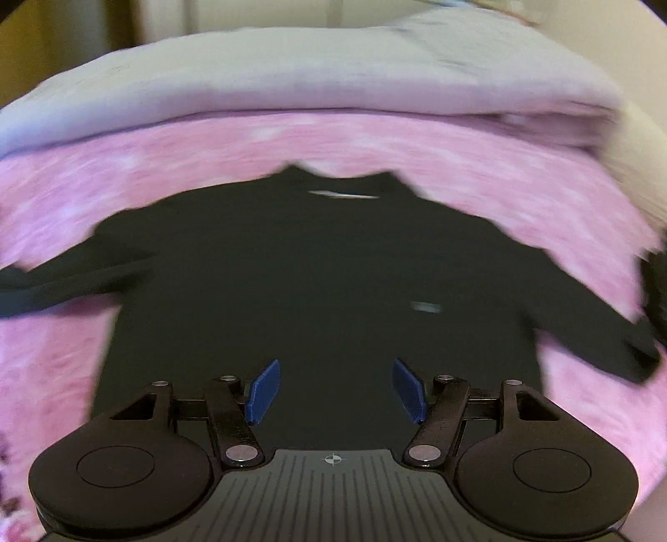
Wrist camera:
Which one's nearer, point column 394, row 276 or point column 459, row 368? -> Point column 459, row 368.
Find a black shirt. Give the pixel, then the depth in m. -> column 317, row 266, 0.34 metres
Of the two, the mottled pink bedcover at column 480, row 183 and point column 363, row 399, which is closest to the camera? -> Point column 363, row 399.
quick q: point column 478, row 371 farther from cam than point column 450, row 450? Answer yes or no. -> Yes.
